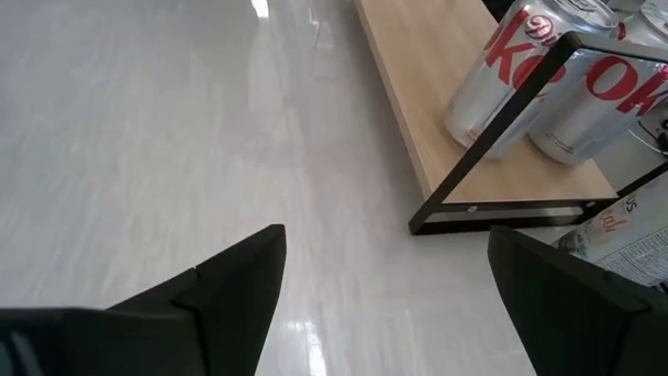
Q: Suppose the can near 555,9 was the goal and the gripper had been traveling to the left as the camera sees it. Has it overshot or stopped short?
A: Overshot.
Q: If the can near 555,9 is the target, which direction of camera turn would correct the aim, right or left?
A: Right.
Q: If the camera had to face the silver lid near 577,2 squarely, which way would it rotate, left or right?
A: Right.
